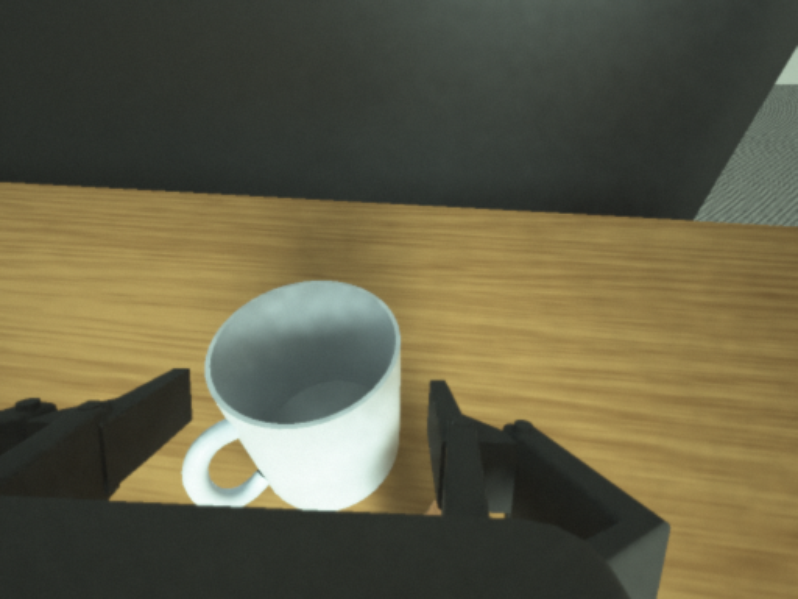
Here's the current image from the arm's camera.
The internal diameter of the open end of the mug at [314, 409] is 86 mm.
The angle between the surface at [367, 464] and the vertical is 1 deg.
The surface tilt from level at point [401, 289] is 0 deg.
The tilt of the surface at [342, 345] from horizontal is 89 deg.
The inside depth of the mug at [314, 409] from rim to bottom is 92 mm.
